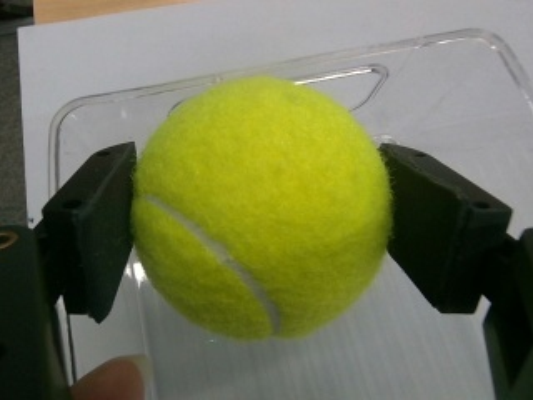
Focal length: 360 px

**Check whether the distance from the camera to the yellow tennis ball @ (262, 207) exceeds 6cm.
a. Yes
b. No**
a

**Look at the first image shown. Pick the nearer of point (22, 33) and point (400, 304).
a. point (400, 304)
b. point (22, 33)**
a

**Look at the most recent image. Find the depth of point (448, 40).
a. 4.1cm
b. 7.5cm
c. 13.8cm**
c

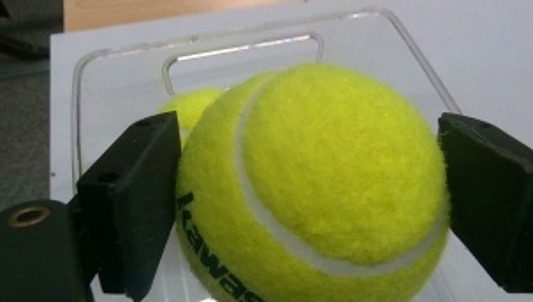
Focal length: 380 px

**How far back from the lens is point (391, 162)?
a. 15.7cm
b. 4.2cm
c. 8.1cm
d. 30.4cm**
c

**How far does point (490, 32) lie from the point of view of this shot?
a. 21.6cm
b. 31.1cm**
b

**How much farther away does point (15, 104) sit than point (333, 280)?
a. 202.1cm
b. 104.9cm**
b

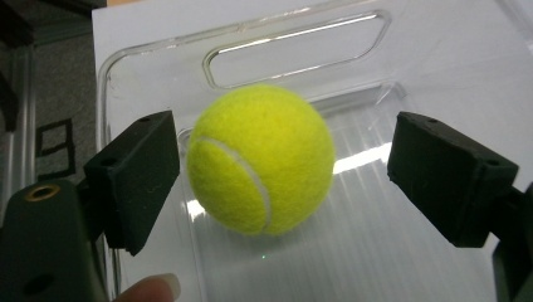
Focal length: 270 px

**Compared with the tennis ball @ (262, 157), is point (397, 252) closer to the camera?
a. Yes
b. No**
b

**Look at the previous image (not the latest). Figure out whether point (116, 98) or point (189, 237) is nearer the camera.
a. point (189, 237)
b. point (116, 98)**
a

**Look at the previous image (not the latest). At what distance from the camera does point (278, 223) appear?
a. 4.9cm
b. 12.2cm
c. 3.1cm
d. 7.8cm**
d

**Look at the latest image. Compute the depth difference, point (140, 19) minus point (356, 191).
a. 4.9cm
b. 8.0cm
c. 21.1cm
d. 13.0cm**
a

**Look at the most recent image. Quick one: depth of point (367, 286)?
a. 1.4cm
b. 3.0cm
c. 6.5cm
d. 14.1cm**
d

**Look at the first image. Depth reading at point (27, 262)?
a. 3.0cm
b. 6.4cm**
b

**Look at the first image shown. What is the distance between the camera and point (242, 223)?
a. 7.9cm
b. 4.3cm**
a

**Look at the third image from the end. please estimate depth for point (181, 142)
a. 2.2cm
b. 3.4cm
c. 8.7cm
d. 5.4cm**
c

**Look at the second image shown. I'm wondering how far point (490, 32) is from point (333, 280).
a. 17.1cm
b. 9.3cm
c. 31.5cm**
c

